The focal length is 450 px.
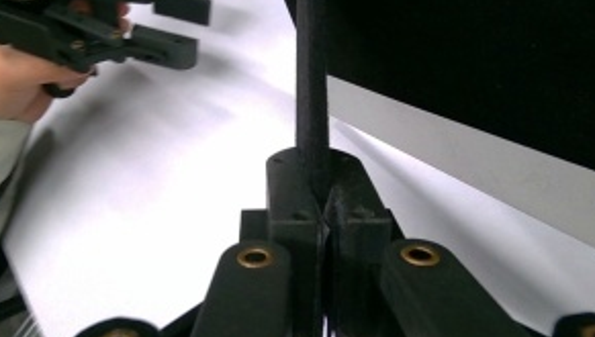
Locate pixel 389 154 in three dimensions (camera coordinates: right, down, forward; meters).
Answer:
(0.046, -0.007, 0.225)

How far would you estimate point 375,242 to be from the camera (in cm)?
7.9

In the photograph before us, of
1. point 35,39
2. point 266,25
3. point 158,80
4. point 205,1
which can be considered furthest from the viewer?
point 158,80

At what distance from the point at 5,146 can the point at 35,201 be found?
0.062 metres

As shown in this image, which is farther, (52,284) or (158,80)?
(158,80)

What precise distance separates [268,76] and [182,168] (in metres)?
0.083

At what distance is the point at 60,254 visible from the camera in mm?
318

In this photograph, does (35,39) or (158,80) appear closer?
(35,39)

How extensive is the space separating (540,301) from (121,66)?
35.4cm

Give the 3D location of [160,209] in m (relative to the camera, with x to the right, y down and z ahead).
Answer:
(-0.090, 0.027, 0.287)

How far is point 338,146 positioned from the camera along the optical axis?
242 mm

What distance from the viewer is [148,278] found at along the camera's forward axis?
0.268 m

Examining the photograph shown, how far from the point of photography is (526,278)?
6.93 inches

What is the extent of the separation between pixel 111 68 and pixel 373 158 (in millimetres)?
276

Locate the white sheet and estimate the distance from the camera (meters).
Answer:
(146,184), 0.304 meters

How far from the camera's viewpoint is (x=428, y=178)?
0.690 ft

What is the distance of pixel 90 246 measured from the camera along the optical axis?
0.306m

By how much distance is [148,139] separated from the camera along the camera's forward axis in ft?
1.057
